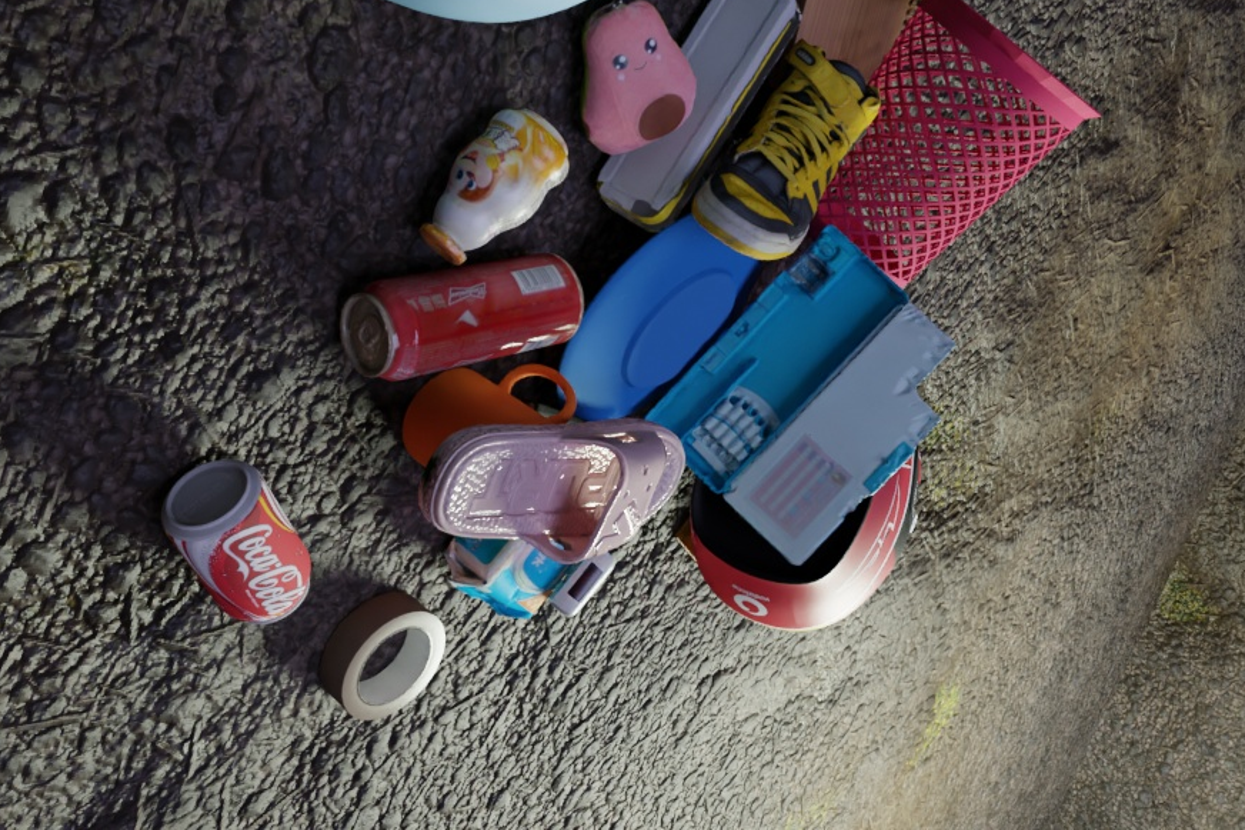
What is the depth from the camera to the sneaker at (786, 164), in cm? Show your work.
Edges: (848, 64), (728, 247)
Real size parallel to the image plane ≈ 16.6 cm
Apparent size = √((848 - 728)² + (247 - 64)²) = 219 px
Focal length ≈ 1310 px
Distance = focal length · real size / apparent size = 1310 · 16.6 / 219 = 99.3 cm
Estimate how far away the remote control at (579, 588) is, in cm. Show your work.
Edges: (610, 553), (559, 611)
Real size parallel to the image plane ≈ 6.4 cm
Apparent size = √((610 - 559)² + (611 - 553)²) = 77 px
Distance = focal length · real size / apparent size = 1310 · 6.4 / 77 = 108.9 cm
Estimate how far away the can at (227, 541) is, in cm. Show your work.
Edges: (192, 468), (291, 613)
Real size parallel to the image plane ≈ 11.1 cm
Apparent size = √((291 - 192)² + (613 - 468)²) = 176 px
Distance = focal length · real size / apparent size = 1310 · 11.1 / 176 = 82.6 cm
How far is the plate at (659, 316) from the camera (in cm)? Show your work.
Edges: (732, 249), (578, 414)
Real size parallel to the image plane ≈ 18.1 cm
Apparent size = √((732 - 578)² + (414 - 249)²) = 226 px
Distance = focal length · real size / apparent size = 1310 · 18.1 / 226 = 104.9 cm
